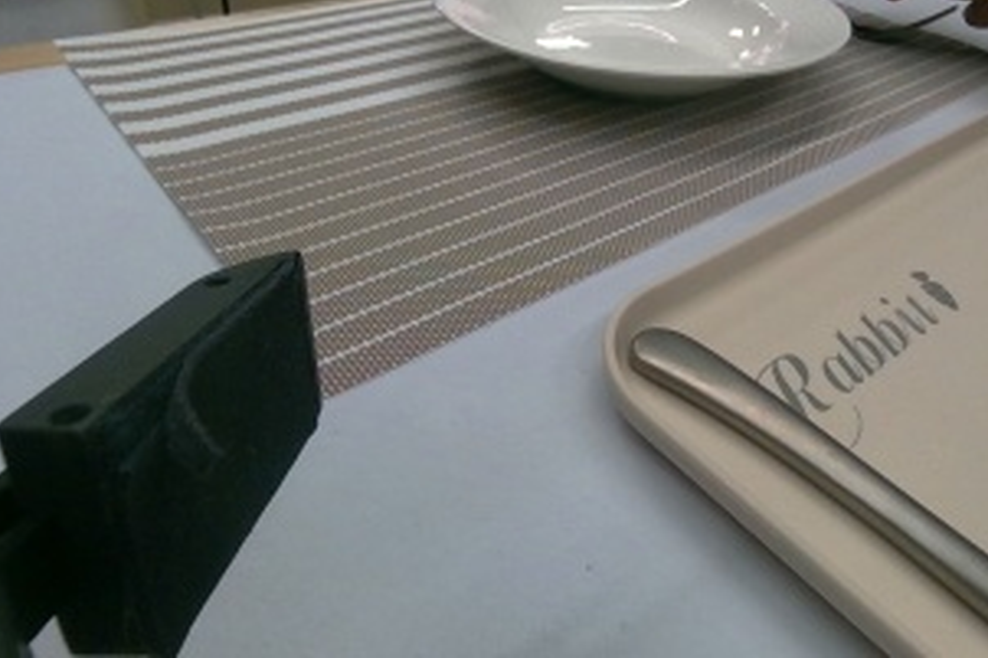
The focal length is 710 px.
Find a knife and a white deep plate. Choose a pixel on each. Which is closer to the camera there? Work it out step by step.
Knife: at (669, 355), depth ≈ 19.1 cm
White deep plate: at (642, 21), depth ≈ 42.2 cm
Compare the depths: 19.1 < 42.2
Answer: knife
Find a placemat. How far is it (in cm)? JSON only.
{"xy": [345, 135], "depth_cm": 29.5}
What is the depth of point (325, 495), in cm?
15.9
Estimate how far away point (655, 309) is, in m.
0.208
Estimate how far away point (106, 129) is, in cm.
28.4
